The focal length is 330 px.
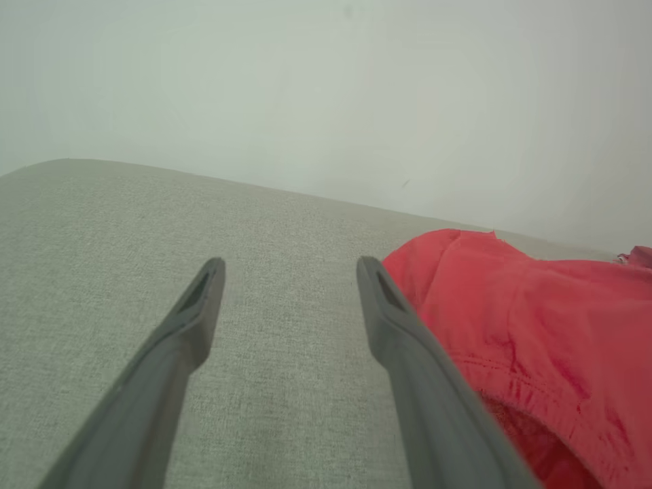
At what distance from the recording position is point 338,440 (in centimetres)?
18.1

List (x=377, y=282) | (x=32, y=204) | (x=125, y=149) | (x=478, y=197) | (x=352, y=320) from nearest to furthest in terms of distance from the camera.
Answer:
(x=377, y=282) < (x=352, y=320) < (x=32, y=204) < (x=125, y=149) < (x=478, y=197)

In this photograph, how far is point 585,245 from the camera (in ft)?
2.559

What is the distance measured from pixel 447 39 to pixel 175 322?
637 millimetres

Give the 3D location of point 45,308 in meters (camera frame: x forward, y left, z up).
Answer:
(0.193, 0.187, -0.043)

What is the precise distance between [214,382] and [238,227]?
0.579 feet

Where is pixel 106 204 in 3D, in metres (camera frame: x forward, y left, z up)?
(0.315, 0.227, 0.042)

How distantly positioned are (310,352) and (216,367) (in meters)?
0.063

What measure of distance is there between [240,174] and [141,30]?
0.274 metres

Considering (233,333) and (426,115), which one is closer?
(233,333)

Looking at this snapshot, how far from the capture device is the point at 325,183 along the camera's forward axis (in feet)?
2.118

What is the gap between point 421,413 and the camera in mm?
66

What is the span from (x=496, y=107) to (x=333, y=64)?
0.300m

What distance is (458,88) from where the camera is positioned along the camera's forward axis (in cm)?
59.3

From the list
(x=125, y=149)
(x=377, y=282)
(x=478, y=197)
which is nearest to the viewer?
(x=377, y=282)

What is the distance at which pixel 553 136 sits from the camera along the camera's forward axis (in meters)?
0.654

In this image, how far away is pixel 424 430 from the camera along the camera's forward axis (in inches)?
2.50

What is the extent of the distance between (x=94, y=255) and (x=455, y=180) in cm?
62.9

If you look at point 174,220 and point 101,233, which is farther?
point 174,220

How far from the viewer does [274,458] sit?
0.164 meters

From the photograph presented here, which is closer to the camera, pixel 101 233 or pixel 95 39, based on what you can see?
pixel 101 233

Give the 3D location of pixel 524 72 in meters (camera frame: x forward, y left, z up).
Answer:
(0.594, -0.337, 0.294)

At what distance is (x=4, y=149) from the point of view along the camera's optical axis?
1.756 ft
